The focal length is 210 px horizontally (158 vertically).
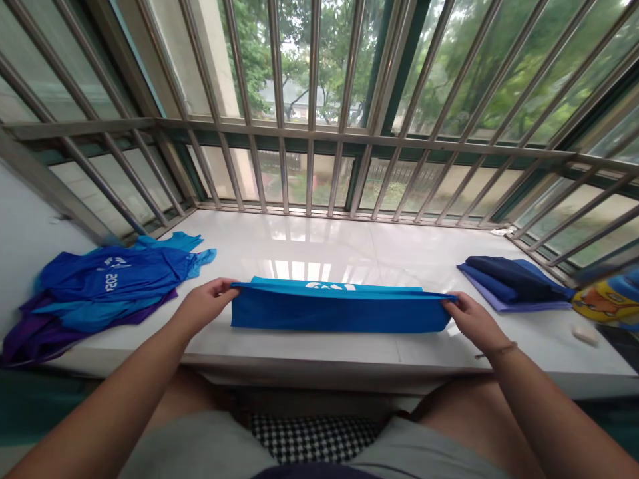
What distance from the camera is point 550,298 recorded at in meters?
0.580

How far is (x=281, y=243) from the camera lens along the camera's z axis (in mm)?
1175

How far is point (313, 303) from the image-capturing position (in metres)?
0.447

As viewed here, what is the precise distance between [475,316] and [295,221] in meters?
0.794

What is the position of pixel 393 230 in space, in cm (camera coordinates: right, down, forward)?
(35.3, -5.6, 95.7)

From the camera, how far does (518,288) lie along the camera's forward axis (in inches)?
22.52

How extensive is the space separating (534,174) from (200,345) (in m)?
1.318

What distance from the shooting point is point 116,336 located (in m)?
0.480

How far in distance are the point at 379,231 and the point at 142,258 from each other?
87.7 cm

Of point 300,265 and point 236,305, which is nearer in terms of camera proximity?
point 236,305

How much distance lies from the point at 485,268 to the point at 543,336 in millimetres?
245

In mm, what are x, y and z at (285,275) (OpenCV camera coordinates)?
(-244, 343, 1530)

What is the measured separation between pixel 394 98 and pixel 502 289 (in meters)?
0.823

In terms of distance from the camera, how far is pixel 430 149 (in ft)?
2.177

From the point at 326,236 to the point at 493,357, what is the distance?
2.751 feet

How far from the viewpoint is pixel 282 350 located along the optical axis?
461 mm

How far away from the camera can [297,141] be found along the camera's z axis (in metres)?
0.732

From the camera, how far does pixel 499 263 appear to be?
24.54 inches

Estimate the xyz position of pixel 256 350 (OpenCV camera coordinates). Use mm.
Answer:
(-133, 311, 461)
